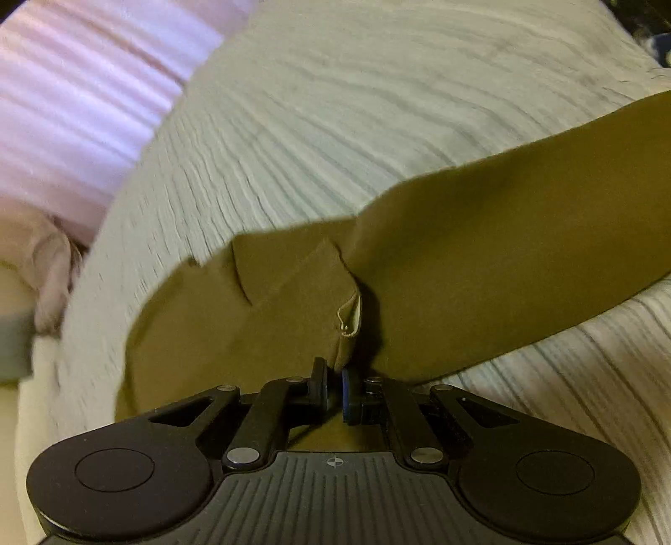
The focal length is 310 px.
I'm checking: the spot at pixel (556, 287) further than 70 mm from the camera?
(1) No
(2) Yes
2
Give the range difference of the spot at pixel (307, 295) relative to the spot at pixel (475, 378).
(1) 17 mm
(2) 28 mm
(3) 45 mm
3
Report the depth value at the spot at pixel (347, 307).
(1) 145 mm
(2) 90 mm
1
